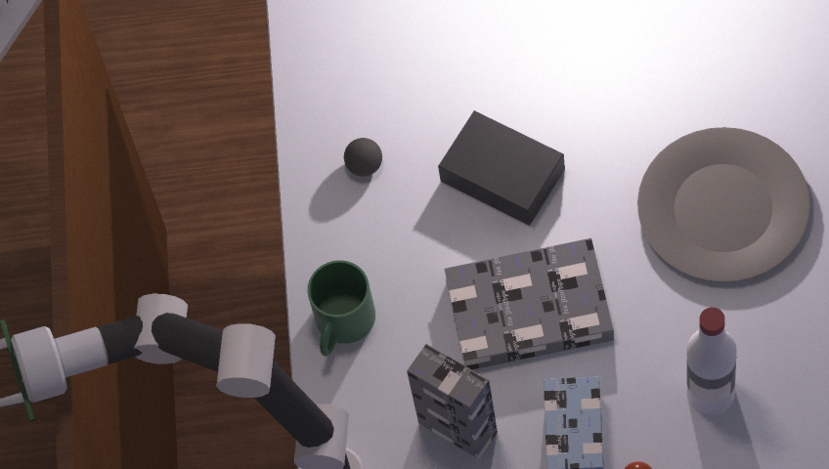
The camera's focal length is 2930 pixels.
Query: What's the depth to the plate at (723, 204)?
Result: ~3.77 m
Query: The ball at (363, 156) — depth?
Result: ~3.80 m
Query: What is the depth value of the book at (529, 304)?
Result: ~3.71 m
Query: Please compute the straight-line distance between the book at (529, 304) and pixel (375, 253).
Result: ~0.22 m
